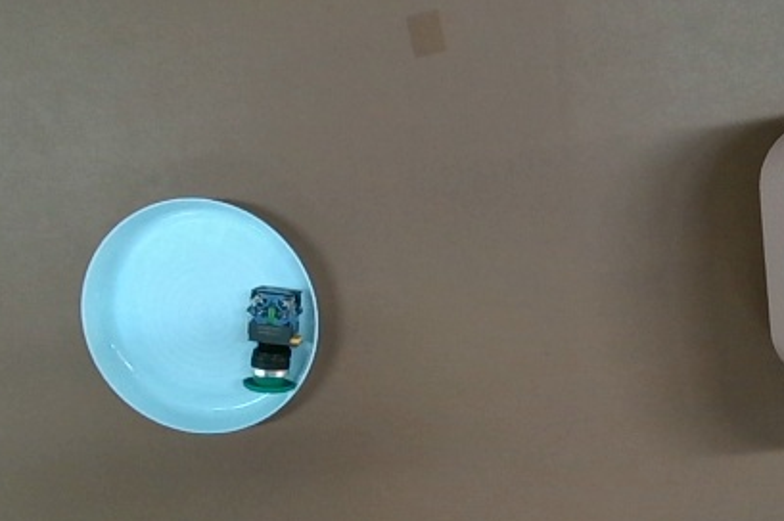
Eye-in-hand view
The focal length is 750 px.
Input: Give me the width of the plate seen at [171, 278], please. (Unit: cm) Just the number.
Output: 18.6
